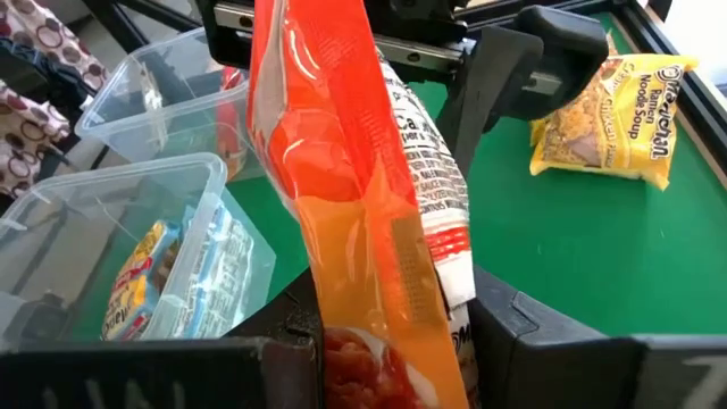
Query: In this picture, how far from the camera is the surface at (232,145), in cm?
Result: 49.1 centimetres.
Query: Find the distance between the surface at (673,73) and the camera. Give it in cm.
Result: That's 32.3 centimetres.
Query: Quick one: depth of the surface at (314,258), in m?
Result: 0.066 metres or so.
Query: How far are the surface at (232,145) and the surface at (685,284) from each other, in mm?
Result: Just about 495 millimetres.
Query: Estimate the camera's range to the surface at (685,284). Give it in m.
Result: About 0.291 metres.
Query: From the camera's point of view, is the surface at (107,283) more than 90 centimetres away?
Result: nope
